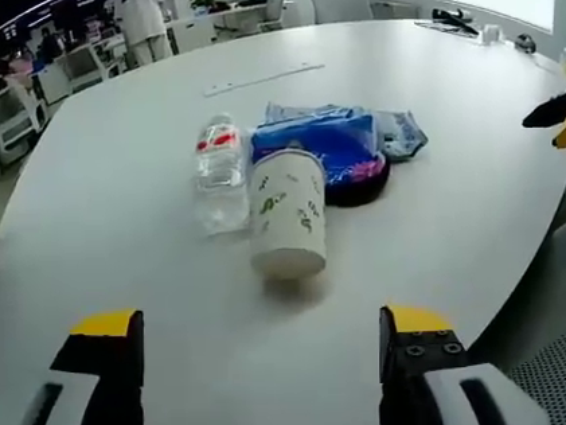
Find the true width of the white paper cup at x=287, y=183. approximately 5.1 centimetres
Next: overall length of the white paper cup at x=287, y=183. approximately 9.8 centimetres
